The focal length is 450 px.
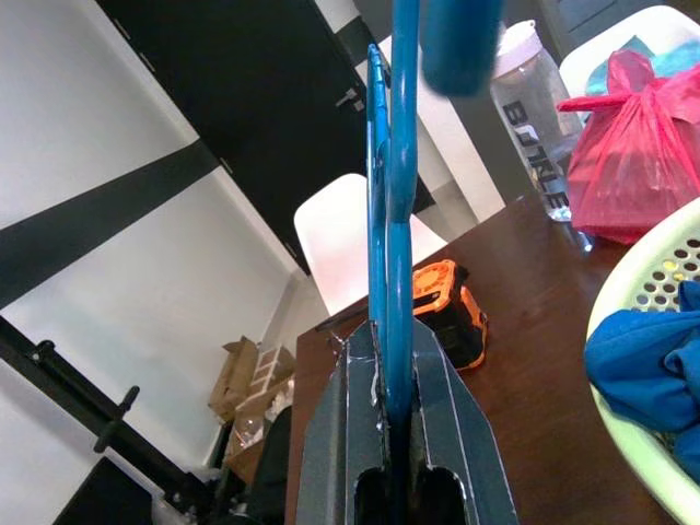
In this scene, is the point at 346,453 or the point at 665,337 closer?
the point at 346,453

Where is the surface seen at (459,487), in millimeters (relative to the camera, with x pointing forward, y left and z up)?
(62, -16, -32)

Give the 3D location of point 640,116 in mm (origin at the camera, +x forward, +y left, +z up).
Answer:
(412, -273, 136)

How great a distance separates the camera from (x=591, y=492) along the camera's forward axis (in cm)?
25.8

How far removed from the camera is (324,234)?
1202mm

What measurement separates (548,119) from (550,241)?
0.136 meters

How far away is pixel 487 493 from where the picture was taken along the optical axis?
0.062m

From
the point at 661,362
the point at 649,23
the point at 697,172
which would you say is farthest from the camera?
the point at 649,23

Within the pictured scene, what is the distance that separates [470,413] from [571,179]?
0.456 meters

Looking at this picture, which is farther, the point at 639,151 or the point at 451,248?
the point at 451,248

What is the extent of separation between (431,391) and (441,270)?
1.234ft

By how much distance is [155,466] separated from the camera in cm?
128.3

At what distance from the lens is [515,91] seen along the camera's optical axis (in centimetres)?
47.0

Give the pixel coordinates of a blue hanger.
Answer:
(396, 197)

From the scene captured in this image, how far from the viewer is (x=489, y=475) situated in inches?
2.54

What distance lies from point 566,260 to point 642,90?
17.9 centimetres

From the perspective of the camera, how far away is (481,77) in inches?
3.56

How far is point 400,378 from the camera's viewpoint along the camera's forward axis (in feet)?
0.251
